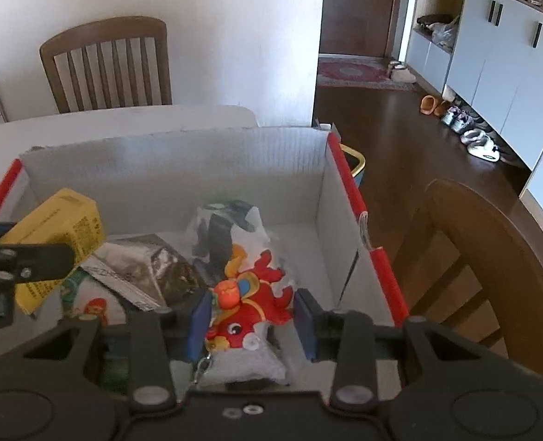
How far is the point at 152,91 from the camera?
1.09 meters

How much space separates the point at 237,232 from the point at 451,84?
2396 millimetres

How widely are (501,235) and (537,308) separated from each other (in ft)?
0.31

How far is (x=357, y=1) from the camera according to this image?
7.702ft

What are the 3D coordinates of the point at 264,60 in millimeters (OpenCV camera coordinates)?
(-20, -573, 1146)

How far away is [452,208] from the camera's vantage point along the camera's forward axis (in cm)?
37.9

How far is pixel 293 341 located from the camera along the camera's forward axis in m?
0.26

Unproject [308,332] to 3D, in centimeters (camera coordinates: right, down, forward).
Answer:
(1.3, 3.7, 10.9)

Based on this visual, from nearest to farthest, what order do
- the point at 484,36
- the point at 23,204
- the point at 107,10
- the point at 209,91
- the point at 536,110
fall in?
the point at 23,204
the point at 107,10
the point at 209,91
the point at 536,110
the point at 484,36

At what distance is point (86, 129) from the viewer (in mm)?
465

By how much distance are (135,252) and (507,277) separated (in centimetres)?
35.8

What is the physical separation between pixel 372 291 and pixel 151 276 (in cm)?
14.8

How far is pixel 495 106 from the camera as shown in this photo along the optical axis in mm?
1639

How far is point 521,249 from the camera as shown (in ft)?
0.96

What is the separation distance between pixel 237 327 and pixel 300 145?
0.18 m

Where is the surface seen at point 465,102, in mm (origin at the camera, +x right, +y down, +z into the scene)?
(1330, -793, 1982)

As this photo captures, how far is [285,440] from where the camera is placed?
0.154ft

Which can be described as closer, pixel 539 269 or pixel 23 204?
pixel 23 204

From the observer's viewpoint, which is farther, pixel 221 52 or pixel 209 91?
pixel 209 91

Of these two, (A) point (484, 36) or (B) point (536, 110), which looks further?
(A) point (484, 36)

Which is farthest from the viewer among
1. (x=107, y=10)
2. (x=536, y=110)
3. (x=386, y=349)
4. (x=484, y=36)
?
(x=484, y=36)

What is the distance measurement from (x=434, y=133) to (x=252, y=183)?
203.3 centimetres

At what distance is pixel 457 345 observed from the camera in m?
0.07
